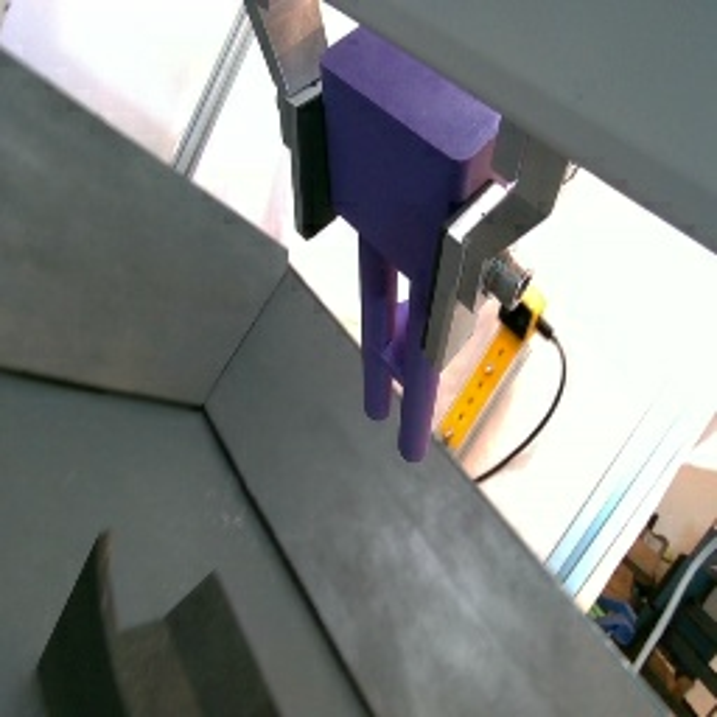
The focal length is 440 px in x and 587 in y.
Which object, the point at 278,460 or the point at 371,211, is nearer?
the point at 371,211

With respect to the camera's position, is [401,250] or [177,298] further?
[177,298]

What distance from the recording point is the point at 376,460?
0.50 metres

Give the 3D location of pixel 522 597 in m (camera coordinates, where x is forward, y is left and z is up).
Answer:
(0.424, -0.168, -0.173)

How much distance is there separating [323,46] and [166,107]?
3.256ft

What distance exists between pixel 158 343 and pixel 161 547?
19.2 cm

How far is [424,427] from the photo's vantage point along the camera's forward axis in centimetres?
19.2

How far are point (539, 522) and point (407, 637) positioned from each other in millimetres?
222

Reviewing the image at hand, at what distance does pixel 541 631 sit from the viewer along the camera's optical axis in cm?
40.8

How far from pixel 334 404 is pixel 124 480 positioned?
0.24m

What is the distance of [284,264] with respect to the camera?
670 millimetres

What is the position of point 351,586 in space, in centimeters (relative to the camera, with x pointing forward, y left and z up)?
(42.2, -0.1, -16.3)

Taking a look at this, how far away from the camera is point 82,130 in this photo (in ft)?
1.40

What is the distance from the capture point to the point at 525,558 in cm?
44.6

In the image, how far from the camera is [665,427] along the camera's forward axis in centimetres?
47.1

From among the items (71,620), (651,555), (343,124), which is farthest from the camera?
(651,555)

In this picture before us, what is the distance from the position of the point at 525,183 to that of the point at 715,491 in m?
4.80

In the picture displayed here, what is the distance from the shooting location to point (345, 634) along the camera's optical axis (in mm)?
399

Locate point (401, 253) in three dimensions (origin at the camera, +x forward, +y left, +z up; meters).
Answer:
(0.134, -0.016, 0.025)

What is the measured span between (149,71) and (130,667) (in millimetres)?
935

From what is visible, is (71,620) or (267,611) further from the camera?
(267,611)

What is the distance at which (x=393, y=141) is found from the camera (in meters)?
0.12

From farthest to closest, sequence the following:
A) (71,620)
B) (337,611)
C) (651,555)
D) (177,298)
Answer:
(651,555) > (177,298) > (337,611) > (71,620)
